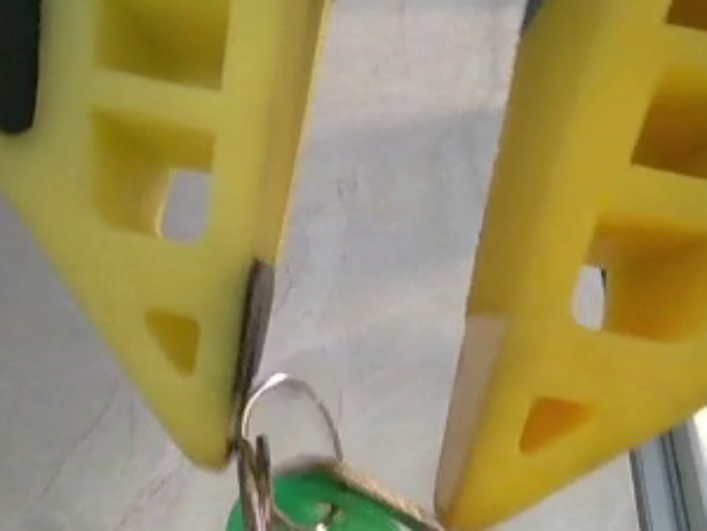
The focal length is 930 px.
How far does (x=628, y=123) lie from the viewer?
0.071 metres

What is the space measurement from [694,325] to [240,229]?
0.037 m

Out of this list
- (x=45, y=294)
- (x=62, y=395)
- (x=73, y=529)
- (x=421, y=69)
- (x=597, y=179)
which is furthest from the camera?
(x=421, y=69)

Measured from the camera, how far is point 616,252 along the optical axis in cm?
8.2

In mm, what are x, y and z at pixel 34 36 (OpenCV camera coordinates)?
(-25, -18, 71)

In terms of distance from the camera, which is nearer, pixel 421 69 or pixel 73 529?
pixel 73 529

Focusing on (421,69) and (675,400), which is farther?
(421,69)

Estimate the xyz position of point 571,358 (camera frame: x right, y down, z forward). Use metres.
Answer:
(0.017, 0.008, 0.076)

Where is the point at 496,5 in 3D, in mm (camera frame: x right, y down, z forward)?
(69, -127, 461)

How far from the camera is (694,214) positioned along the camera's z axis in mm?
72

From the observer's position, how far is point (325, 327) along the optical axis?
317 mm

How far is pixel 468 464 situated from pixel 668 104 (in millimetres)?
34

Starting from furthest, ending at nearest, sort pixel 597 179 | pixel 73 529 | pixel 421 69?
pixel 421 69, pixel 73 529, pixel 597 179

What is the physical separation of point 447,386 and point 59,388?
12.6cm

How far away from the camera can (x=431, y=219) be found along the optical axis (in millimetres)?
357

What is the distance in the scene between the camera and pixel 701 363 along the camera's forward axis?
7.6 cm

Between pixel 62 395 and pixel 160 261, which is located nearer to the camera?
pixel 160 261

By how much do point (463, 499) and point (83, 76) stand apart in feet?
0.159

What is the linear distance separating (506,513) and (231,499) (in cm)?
19.9

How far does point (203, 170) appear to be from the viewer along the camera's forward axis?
8.3cm

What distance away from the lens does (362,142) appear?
0.382 metres

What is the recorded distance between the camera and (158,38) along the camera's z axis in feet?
0.261
